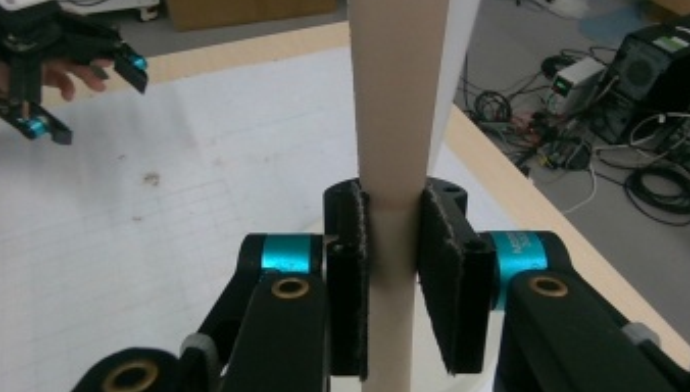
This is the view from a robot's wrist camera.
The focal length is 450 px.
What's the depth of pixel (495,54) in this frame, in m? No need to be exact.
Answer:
It's 1.97 m away.
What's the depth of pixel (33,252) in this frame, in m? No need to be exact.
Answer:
It's 0.42 m away.
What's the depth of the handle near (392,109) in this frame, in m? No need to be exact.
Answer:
It's 0.08 m away.
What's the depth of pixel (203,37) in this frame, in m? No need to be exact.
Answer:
It's 1.89 m away.
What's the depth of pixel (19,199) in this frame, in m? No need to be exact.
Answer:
It's 0.46 m away.
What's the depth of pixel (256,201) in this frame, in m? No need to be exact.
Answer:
It's 0.47 m away.
